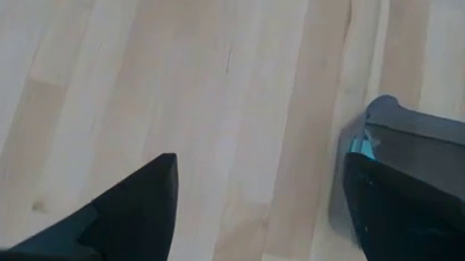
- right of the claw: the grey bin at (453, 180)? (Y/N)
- Y
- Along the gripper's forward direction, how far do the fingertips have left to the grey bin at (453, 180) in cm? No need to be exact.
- 25 centimeters
